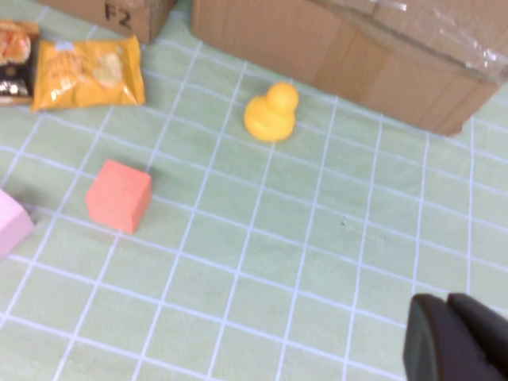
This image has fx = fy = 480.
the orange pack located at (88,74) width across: 5.8 cm
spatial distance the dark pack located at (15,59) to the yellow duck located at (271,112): 21.7 cm
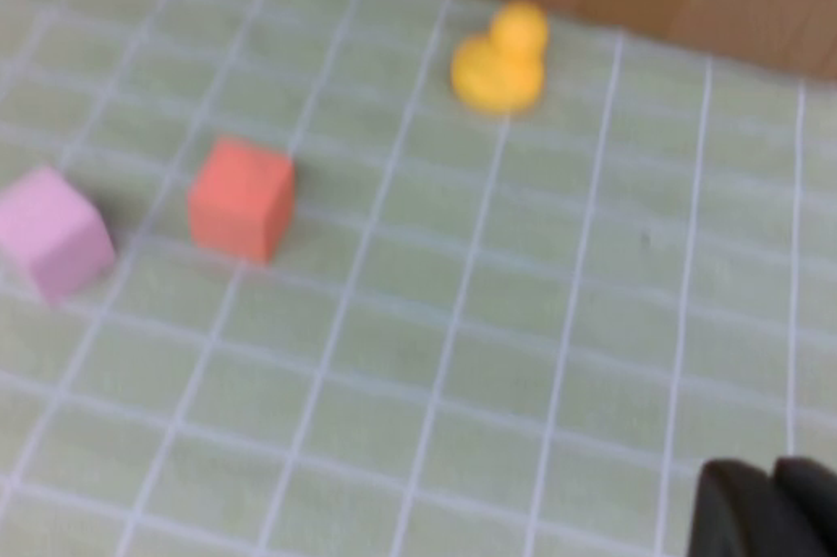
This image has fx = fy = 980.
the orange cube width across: 4.6 cm
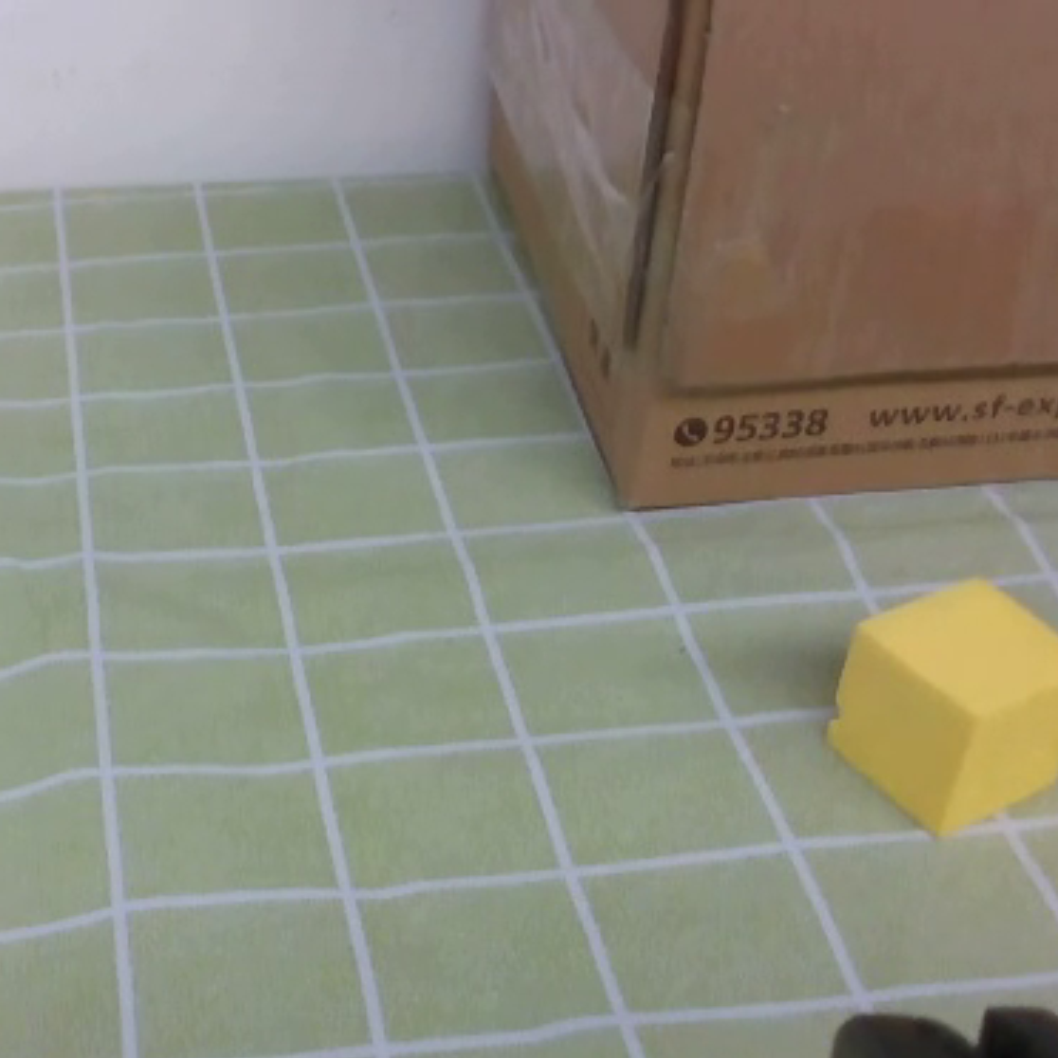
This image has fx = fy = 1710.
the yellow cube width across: 5.5 cm
